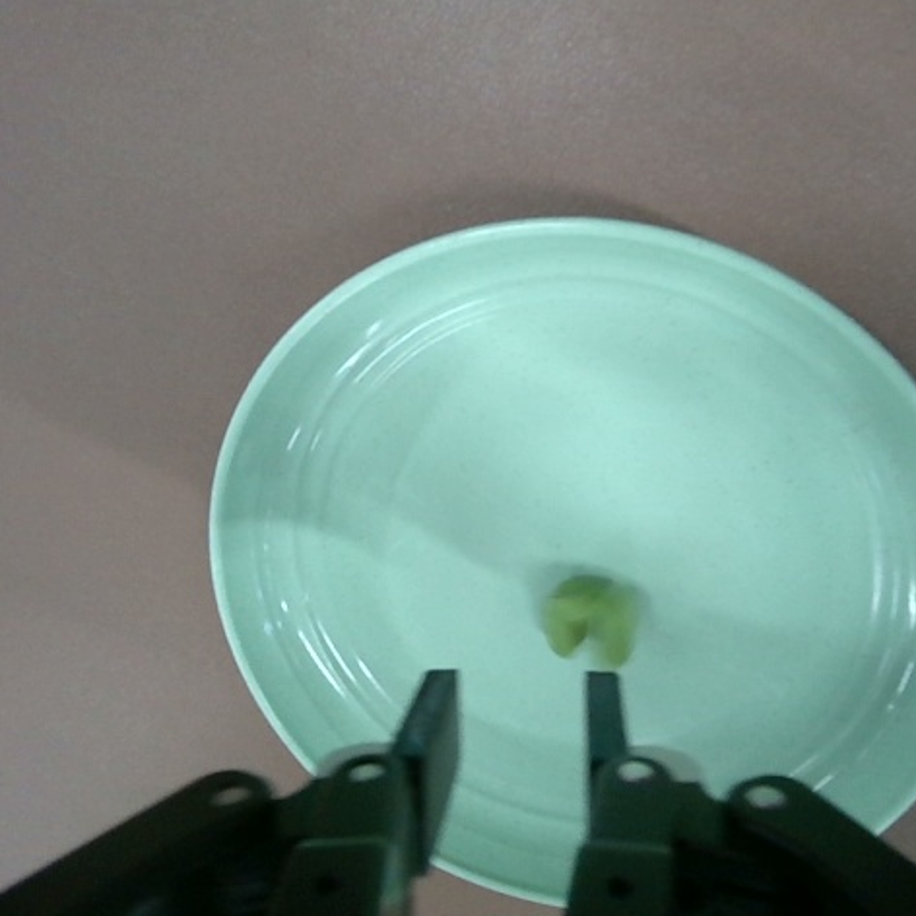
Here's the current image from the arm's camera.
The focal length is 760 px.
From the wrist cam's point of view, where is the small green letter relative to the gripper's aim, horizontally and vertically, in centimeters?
right 1.7; up 1.7
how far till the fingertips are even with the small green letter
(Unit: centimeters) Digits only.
3.7
